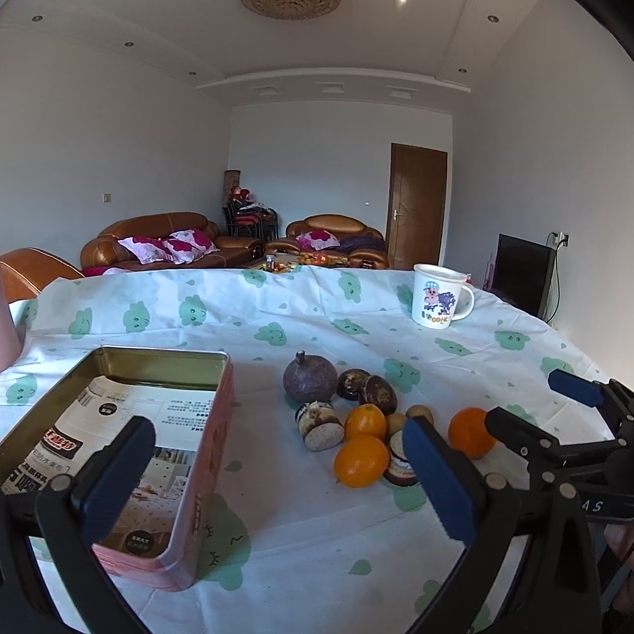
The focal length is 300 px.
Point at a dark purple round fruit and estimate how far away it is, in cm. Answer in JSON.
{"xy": [309, 377], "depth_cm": 25.9}
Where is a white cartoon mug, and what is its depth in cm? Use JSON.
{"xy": [439, 287], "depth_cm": 43.4}
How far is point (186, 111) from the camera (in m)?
3.05
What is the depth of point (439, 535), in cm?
14.2
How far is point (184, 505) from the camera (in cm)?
12.4
